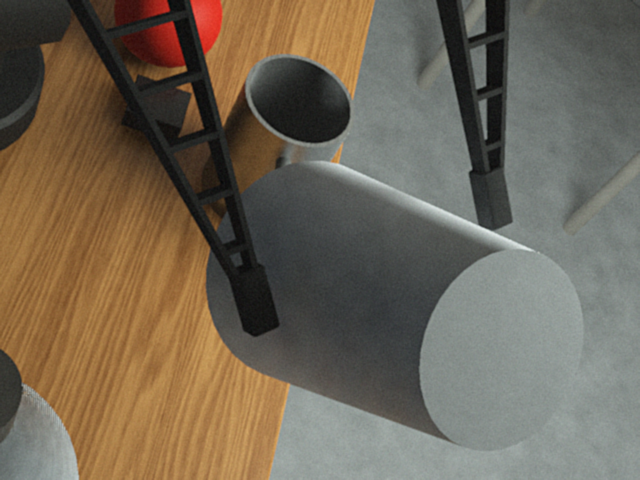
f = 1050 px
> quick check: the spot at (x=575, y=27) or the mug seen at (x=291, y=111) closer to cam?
The mug seen at (x=291, y=111)
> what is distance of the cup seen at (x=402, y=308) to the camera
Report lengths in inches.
About 11.3 in
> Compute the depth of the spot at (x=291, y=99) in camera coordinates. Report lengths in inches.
About 28.6 in
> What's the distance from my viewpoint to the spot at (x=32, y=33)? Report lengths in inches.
About 24.7 in
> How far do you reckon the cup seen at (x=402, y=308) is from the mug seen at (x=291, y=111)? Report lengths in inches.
About 18.2 in
